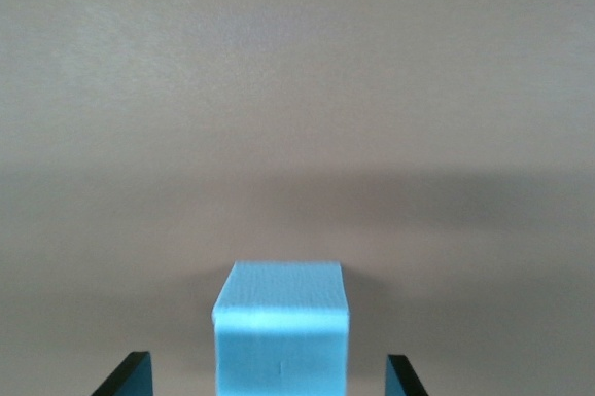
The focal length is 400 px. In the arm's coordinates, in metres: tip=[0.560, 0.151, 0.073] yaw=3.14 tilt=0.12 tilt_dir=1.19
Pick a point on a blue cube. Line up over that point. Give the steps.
Blue cube: at (281, 361)
Going straight down, the gripper lands at: (272, 363)
Gap right in the image ≈ 0.004 m
Gap up in the image ≈ 0.001 m
Image right, in the arm's axes = (cos(yaw), sin(yaw)) = (cos(3.14), sin(3.14)) = (-1.000, 0.002)
Image up, in the arm's axes = (-sin(yaw), cos(yaw)) = (-0.002, -1.000)
Move = gap right * image right + gap up * image up = 0.004 * (-1.000, 0.002) + 0.001 * (-0.002, -1.000) = (-0.004, -0.001) m
New position = tip + move = (0.560, 0.151) + (-0.004, -0.001) = (0.556, 0.150) m
Distance to move = sqrt((-0.004)^2 + (-0.001)^2) = 0.004 m
Lined up already (within 0.02 m)? 0.004 < 0.02, so yes
